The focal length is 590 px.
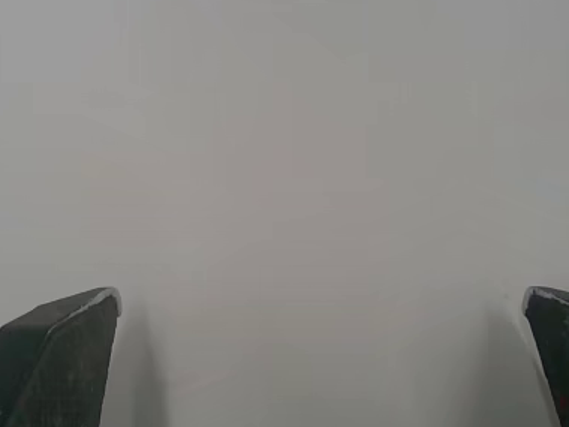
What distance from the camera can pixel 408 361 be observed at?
11.2 cm

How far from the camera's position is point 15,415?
0.060m

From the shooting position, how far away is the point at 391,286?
122 mm

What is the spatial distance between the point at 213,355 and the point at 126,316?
0.067 feet

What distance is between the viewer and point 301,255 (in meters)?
0.127

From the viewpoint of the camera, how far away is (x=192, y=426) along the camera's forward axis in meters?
0.106

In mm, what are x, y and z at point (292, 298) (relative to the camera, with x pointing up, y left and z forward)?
(-18, -2, 121)

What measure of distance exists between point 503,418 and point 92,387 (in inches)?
2.84

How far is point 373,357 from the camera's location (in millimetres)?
113

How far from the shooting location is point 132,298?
4.79 inches

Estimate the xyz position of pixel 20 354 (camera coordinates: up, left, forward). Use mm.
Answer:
(-17, 31, 68)

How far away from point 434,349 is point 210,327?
4.4cm

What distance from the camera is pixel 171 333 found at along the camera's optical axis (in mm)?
117

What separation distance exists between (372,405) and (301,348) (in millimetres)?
17

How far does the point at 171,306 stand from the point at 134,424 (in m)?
0.025

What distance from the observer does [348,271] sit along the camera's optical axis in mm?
124

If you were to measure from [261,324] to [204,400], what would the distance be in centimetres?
1.9

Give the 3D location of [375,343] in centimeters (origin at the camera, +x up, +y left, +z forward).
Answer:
(-2.6, -1.8, 11.4)
